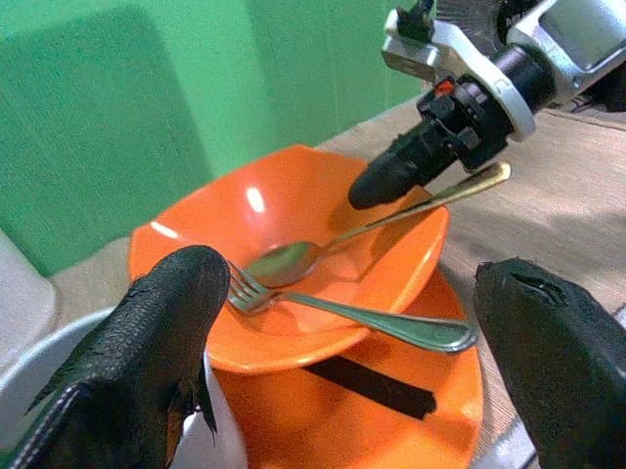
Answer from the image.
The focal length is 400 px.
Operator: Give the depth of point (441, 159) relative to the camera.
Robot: 0.240 meters
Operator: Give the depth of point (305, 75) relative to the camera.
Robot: 0.423 meters
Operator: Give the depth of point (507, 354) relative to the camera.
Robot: 0.085 meters
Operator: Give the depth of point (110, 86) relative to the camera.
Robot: 0.325 meters
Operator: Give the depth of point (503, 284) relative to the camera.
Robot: 0.088 meters
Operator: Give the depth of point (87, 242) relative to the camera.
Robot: 0.372 meters
